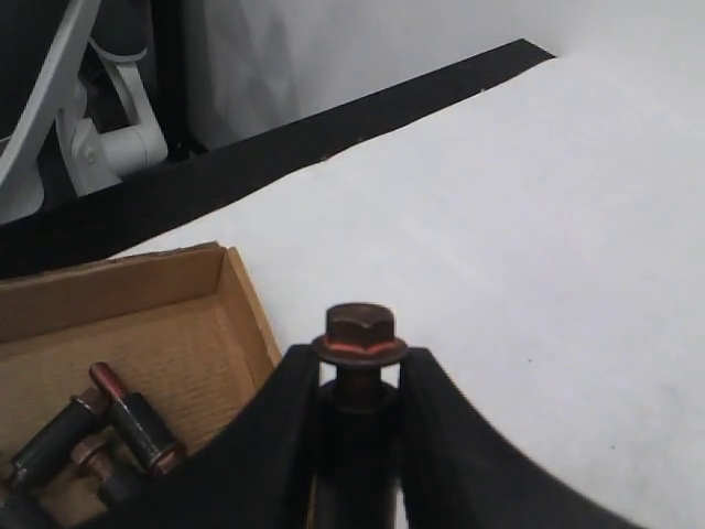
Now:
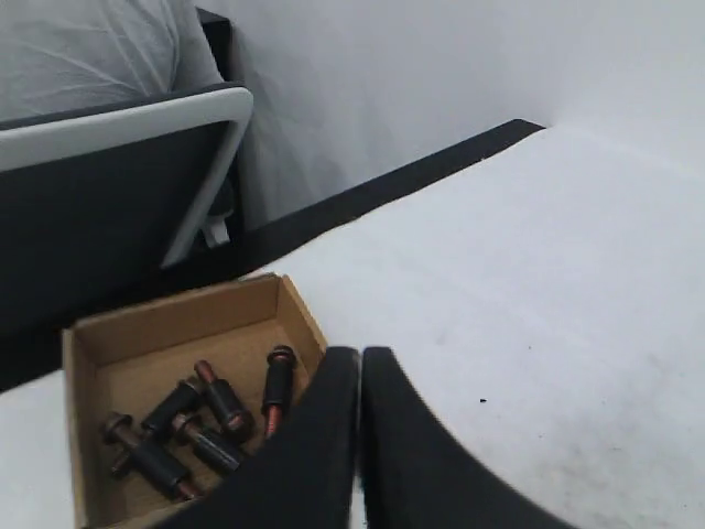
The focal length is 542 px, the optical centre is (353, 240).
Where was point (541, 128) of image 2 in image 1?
[550, 57]
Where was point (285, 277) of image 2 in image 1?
[233, 250]
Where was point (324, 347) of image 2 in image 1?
[277, 360]
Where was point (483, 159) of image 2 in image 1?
[483, 90]
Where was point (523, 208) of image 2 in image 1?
[527, 165]
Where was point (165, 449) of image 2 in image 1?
[40, 504]
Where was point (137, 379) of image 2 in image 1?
[15, 378]
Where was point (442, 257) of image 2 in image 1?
[428, 223]
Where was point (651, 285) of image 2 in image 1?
[667, 285]
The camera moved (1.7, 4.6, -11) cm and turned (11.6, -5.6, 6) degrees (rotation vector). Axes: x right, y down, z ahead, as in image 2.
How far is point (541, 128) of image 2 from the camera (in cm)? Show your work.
In image 1: (550, 57)
Lens distortion: small
With the camera's turn undone = (550, 57) rotated by (-11.6, 5.6, -6) degrees = (586, 146)
Shift in x = 586 - 541 = 45 px
Pixels from centre = 586 - 353 = 233 px
Depth = (focal length * move right - pixels from centre * move ahead) / shift = (542 * 1.7 - 233 * (-11)) / 45 = (921.4 - (-2563)) / 45 = 3484.4 / 45 = 77.4 cm
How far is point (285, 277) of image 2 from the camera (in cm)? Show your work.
In image 1: (233, 250)
Lens distortion: small
With the camera's turn undone = (233, 250) rotated by (-11.6, 5.6, -6) degrees = (293, 370)
Shift in y = 370 - 277 = 93 px
Pixels from centre = 370 - 240 = 130 px
Depth = (focal length * move down - pixels from centre * move ahead) / shift = (542 * 4.6 - 130 * (-11)) / 93 = (2493.2 - (-1430)) / 93 = 3923.2 / 93 = 42.2 cm
